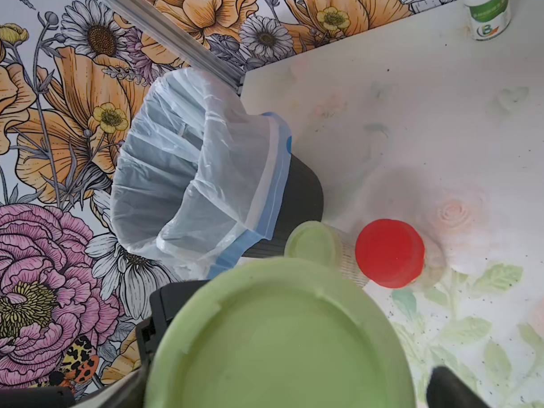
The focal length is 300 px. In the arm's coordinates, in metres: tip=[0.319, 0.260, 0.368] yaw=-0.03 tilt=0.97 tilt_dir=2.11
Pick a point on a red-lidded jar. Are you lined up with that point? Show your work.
Red-lidded jar: at (390, 252)
Where the gripper would land if it went straight down: (293, 380)
Error right in the picture ≈ -0.050 m (as if seen from straight overhead; perspective puts the point's pixel right of the landing spot)
Error up in the picture ≈ 0.076 m
Picture right, in the arm's axes = (cos(yaw), sin(yaw)) = (cos(-0.03), sin(-0.03)) = (1.000, -0.030)
Picture up, in the arm's axes = (-sin(yaw), cos(yaw)) = (0.030, 1.000)
Move = error right · picture right + error up · picture up = -0.050 · (1.000, -0.030) + 0.076 · (0.030, 1.000) = (-0.048, 0.077) m
New position = tip + move = (0.319, 0.260) + (-0.048, 0.077) = (0.271, 0.337) m
Length of the move = √((-0.048)² + 0.077²) = 0.091 m
Lined up (within 0.02 m)? 0.091 ≥ 0.02, so no
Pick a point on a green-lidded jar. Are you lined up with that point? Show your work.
Green-lidded jar: at (311, 240)
Where the gripper would land if it went straight down: (293, 380)
Error right in the picture ≈ -0.148 m (as if seen from straight overhead; perspective puts the point's pixel right of the landing spot)
Error up in the picture ≈ 0.099 m
Picture right, in the arm's axes = (cos(yaw), sin(yaw)) = (cos(-0.03), sin(-0.03)) = (1.000, -0.030)
Picture up, in the arm's axes = (-sin(yaw), cos(yaw)) = (0.030, 1.000)
Move = error right · picture right + error up · picture up = -0.148 · (1.000, -0.030) + 0.099 · (0.030, 1.000) = (-0.145, 0.103) m
New position = tip + move = (0.319, 0.260) + (-0.145, 0.103) = (0.174, 0.363) m
Length of the move = √((-0.145)² + 0.103²) = 0.178 m
Lined up (within 0.02 m)? 0.178 ≥ 0.02, so no
